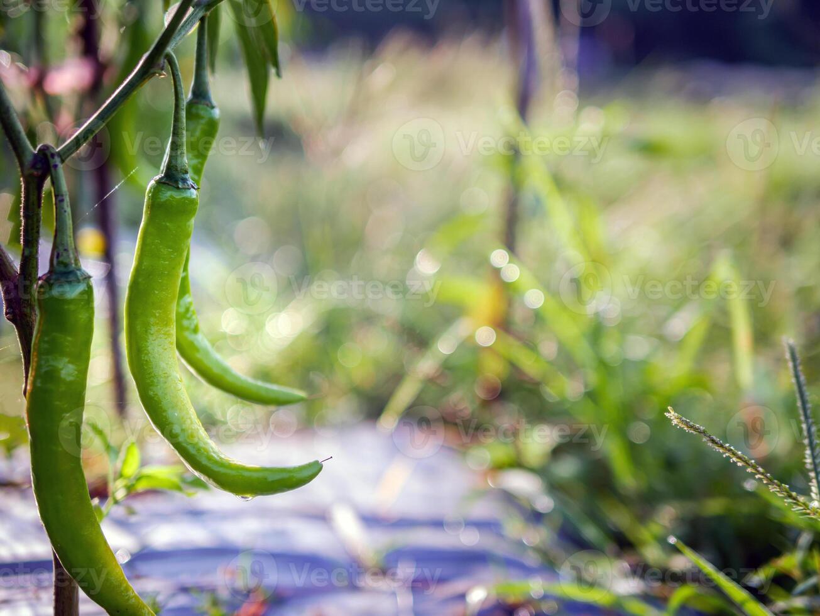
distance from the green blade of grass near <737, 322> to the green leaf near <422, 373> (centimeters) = 19
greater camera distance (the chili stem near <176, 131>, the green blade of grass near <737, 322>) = green blade of grass
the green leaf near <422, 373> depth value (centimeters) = 63
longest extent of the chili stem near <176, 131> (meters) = 0.04
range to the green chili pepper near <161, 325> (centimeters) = 32
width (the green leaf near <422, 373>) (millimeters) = 13
